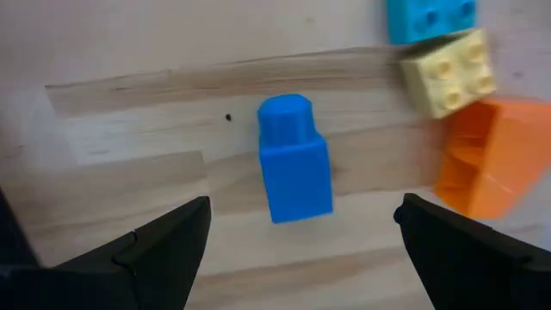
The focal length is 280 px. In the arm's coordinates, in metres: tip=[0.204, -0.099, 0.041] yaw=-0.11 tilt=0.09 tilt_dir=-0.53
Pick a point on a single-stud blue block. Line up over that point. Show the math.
Single-stud blue block: at (294, 145)
Where the gripper would land: (296, 183)
Error right in the picture ~ -0.002 m
Error up in the picture ~ 0.018 m
Picture right, in the arm's axes = (cos(yaw), sin(yaw)) = (cos(-0.11), sin(-0.11)) = (0.994, -0.110)
Picture up, in the arm's axes = (-sin(yaw), cos(yaw)) = (0.110, 0.994)
Move = error right * picture right + error up * picture up = -0.002 * (0.994, -0.110) + 0.018 * (0.110, 0.994) = (0.000, 0.018) m
Goal = tip + move = (0.204, -0.099) + (0.000, 0.018) = (0.204, -0.081) m
Length of the move = sqrt(0.000**2 + 0.018**2) = 0.018 m
Lined up to begin with (within 0.02 m)? 0.018 < 0.02, so yes
